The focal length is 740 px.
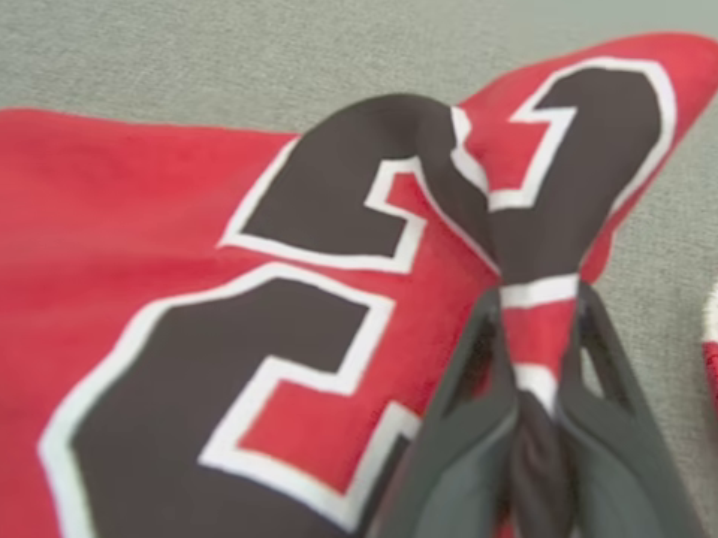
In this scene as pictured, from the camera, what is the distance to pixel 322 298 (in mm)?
100

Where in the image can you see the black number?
[162, 414]

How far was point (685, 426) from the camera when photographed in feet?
0.608

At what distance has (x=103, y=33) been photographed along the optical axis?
1.003 feet

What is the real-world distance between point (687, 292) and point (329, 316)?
0.524 feet

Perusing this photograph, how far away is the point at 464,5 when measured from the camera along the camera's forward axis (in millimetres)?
350

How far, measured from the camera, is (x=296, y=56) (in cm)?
30.0

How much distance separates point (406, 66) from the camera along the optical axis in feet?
0.981

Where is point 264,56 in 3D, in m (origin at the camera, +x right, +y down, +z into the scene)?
(-0.036, -0.084, 0.300)

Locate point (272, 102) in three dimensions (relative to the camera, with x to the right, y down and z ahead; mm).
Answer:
(-30, -61, 277)

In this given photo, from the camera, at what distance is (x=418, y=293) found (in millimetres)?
101

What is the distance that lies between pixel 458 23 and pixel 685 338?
0.193 m

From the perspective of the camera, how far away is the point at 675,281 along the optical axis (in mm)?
220
